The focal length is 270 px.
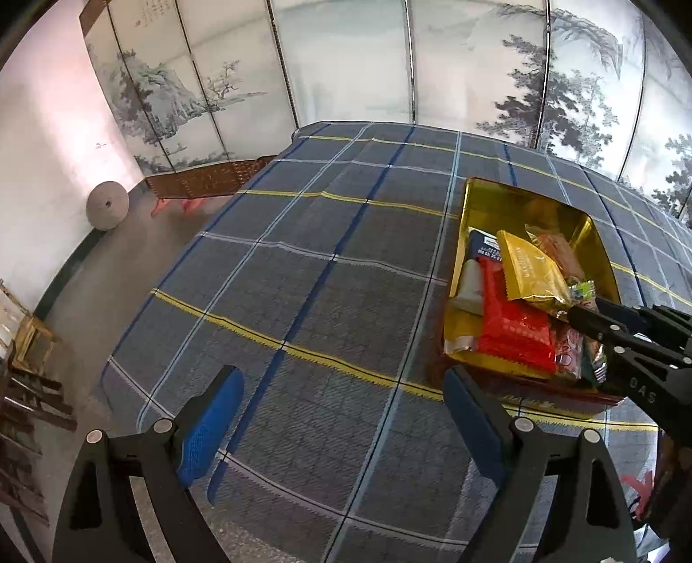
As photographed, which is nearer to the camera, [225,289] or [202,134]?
[225,289]

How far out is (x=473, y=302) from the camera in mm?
192

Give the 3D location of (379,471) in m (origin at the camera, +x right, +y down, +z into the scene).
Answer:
(0.024, 0.131, 0.155)

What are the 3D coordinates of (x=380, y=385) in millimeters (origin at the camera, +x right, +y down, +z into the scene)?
(27, 79, 198)

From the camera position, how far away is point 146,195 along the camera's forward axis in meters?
2.123

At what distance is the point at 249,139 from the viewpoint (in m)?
1.181

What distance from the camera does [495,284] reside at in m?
0.183

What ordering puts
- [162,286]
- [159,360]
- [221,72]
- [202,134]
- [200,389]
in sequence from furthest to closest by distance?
[202,134]
[221,72]
[162,286]
[159,360]
[200,389]

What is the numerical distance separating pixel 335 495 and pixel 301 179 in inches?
16.29

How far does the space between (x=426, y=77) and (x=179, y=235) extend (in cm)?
163.1

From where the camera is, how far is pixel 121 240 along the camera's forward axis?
1690mm

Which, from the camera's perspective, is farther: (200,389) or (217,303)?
(217,303)

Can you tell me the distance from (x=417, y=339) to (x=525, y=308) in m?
0.093

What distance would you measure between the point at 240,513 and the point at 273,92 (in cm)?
129.2

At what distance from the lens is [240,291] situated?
0.276 m

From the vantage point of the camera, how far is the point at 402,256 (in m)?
0.280

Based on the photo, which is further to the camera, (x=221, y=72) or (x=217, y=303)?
(x=221, y=72)

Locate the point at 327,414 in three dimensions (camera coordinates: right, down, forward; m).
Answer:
(-0.014, 0.099, 0.187)

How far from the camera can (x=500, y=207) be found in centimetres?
29.3

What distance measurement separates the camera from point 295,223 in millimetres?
337

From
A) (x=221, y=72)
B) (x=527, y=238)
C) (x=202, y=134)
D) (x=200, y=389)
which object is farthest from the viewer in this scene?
(x=202, y=134)

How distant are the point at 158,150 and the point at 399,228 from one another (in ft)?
6.052

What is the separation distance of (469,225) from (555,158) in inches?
15.99
